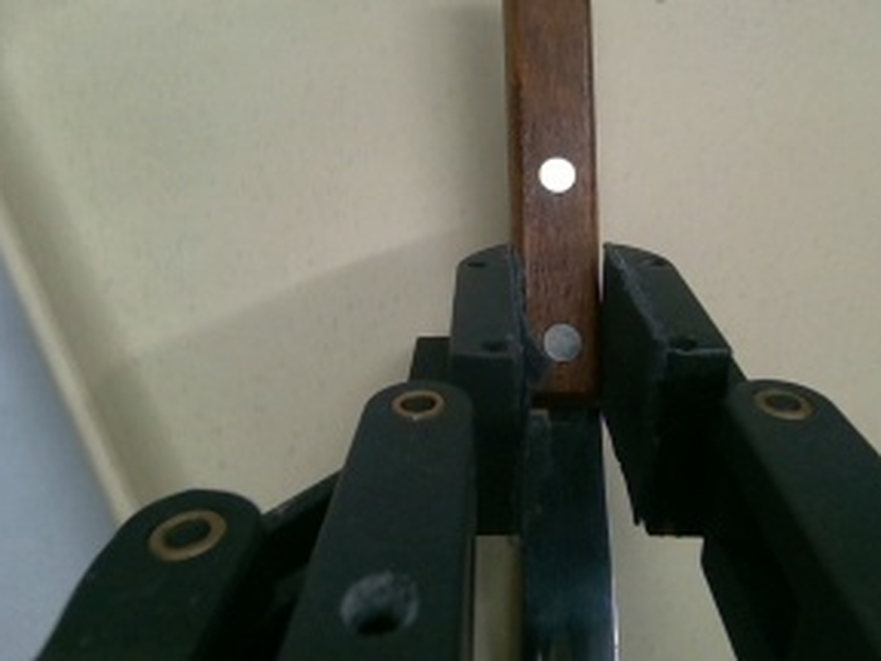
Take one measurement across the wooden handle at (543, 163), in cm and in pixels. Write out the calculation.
Physical size: about 1.2 cm
Edges: (512, 165), (591, 162)
Apparent size = sqrt((591 - 512)^2 + (165 - 162)^2) = 79 px
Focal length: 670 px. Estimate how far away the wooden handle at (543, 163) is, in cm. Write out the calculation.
Depth = focal length * physical size / apparent size = 670 * 1.2 / 79 = 10.2 cm
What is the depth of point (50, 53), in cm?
11.3
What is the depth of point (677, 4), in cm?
16.5
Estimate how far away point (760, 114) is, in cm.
16.3
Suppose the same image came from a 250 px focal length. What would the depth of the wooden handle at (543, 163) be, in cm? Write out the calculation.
Depth = focal length * physical size / apparent size = 250 * 1.2 / 79 = 3.8 cm
